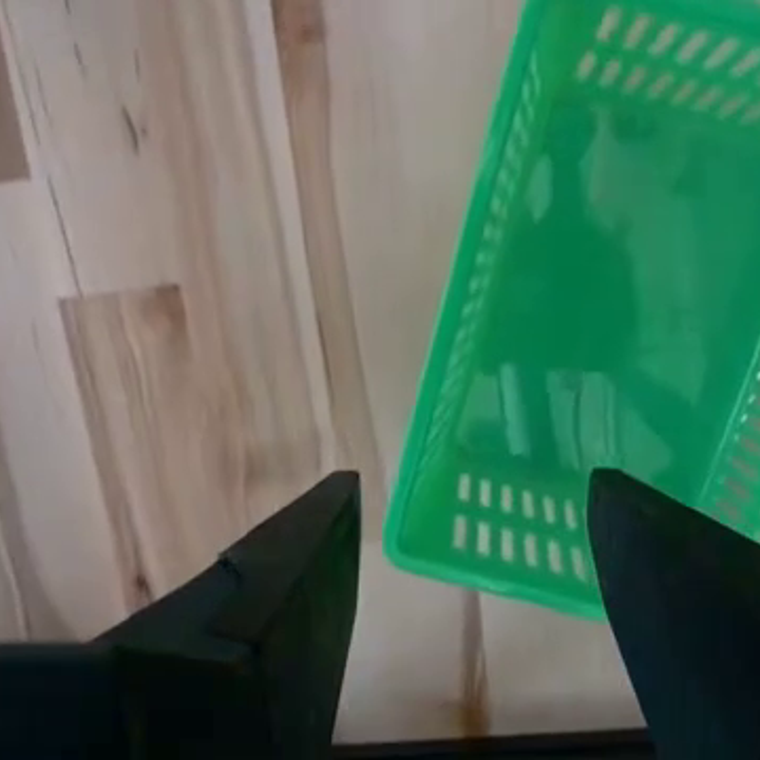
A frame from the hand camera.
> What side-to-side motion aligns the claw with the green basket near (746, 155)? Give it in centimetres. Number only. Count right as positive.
9.1
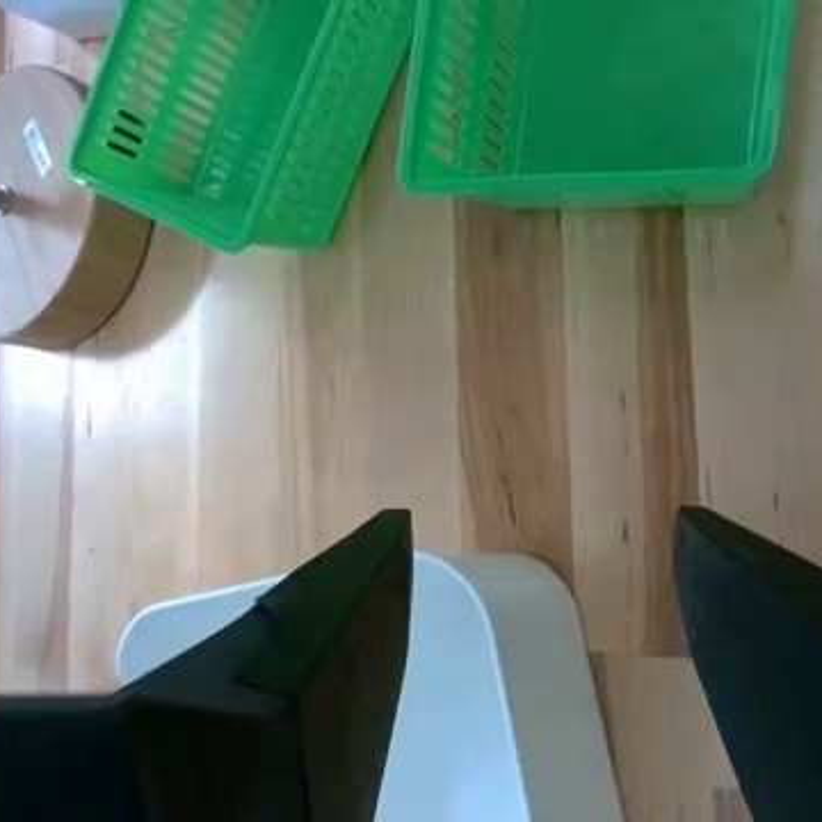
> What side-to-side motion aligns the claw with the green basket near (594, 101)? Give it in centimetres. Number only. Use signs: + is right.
2.9
